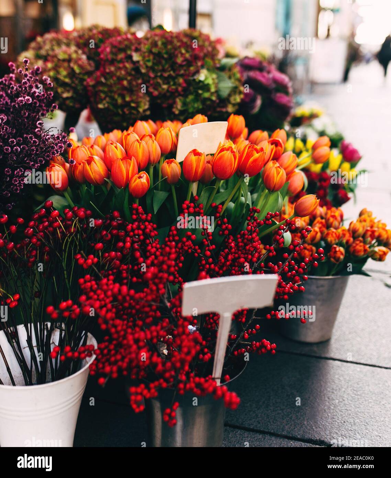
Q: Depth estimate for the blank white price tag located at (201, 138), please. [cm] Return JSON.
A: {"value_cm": 148.7}
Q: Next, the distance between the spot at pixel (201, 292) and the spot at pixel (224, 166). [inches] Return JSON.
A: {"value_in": 12.7}
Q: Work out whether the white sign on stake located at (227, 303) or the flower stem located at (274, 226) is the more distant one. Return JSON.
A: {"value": "flower stem"}
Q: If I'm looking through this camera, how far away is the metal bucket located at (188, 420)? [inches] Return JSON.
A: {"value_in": 55.0}
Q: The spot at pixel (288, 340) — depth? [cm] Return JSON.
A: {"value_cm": 199.8}
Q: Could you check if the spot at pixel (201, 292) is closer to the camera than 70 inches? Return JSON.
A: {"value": true}
